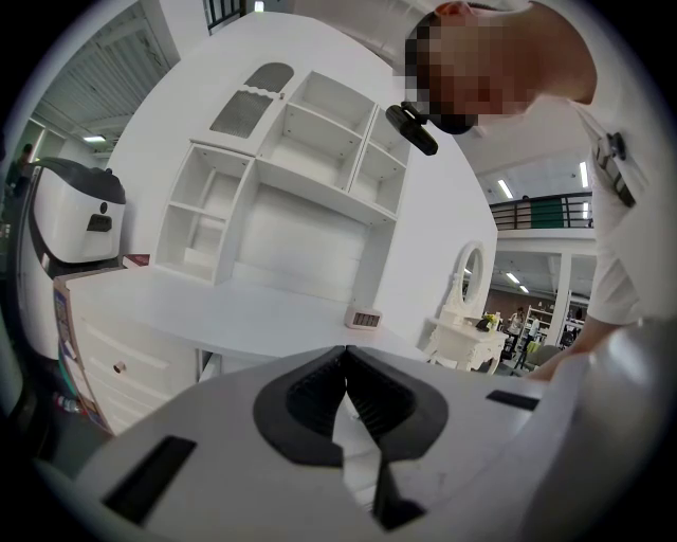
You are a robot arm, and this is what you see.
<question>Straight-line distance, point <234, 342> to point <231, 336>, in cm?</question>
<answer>around 2.5 cm</answer>
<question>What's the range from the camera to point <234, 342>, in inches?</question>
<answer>around 9.8 in</answer>
